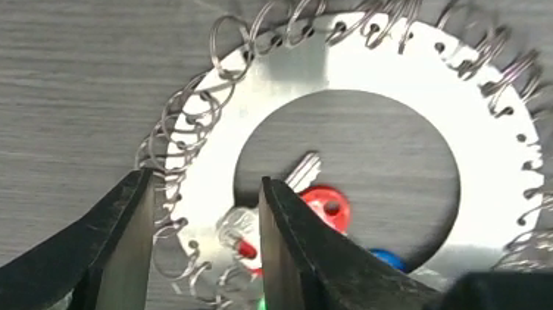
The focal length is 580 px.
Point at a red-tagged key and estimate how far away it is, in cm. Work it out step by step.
Position in the image: (331, 204)
Edge pixels: (312, 186), (349, 223)
Span in pixels = sqrt((349 - 312)**2 + (223 - 186)**2) = 52 px
Actual span ~ 2.1 cm
Depth = focal length * actual span / span in pixels = 580 * 2.1 / 52 = 23.4 cm
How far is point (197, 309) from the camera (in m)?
0.265
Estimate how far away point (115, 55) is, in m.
0.221
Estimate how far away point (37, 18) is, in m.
0.220
